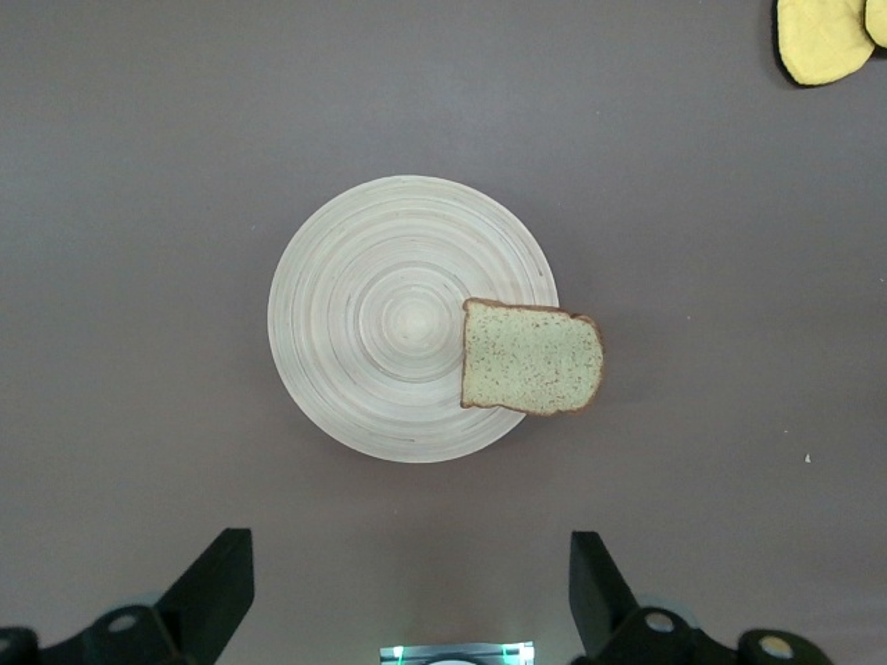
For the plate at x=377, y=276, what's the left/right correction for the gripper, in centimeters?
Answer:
Roughly 6.3 centimeters left for the plate at x=377, y=276.
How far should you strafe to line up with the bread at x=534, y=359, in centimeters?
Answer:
9.5 centimeters right, roughly.
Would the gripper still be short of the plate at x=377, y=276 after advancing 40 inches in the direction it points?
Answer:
nope
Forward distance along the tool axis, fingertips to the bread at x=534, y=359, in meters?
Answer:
About 0.371 meters along the axis.
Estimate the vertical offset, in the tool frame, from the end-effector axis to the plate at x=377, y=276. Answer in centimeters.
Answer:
Shift 9.2 centimeters up.
